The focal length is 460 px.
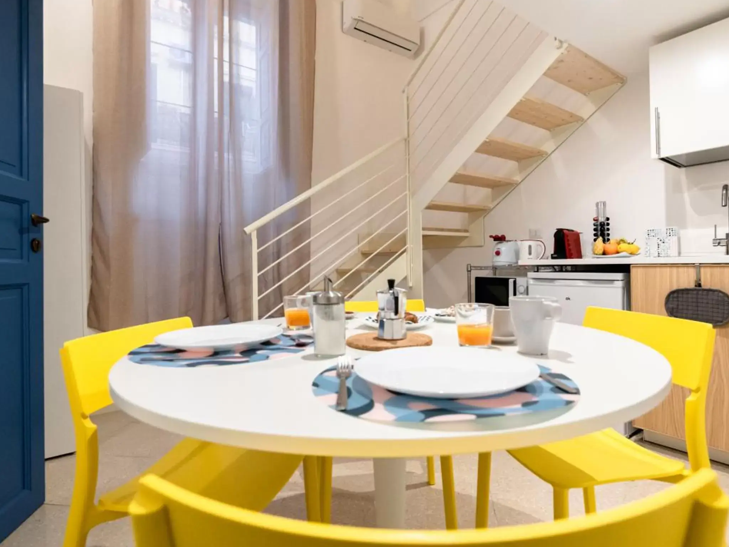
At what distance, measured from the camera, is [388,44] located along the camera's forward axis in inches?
163

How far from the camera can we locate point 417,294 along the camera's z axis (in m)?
3.44

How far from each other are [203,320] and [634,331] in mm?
2534

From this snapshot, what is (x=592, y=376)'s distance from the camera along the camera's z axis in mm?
706

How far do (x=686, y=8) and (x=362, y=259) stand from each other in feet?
8.53

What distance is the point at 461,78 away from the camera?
13.5 ft

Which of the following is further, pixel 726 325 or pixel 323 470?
pixel 726 325

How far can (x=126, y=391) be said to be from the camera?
67cm

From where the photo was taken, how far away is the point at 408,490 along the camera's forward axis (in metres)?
1.87

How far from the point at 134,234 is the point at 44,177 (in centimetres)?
70

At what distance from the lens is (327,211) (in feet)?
12.5

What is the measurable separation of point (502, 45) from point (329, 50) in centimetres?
147

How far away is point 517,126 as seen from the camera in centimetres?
356

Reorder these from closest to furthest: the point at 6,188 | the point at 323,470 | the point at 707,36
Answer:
the point at 323,470 → the point at 6,188 → the point at 707,36

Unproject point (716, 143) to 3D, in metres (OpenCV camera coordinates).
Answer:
(1.72, -0.64, 2.16)

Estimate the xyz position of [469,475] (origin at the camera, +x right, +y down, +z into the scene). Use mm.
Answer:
(448, 847, 1958)

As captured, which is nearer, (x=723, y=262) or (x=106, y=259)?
(x=723, y=262)

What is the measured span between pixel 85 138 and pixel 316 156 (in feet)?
5.22

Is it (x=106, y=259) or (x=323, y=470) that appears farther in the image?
(x=106, y=259)

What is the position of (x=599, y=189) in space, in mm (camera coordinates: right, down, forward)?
(1610, -578, 3063)

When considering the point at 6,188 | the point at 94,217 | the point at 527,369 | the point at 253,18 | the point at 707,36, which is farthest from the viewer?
the point at 253,18

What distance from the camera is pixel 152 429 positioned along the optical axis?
8.69 ft

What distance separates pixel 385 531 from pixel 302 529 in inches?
2.0
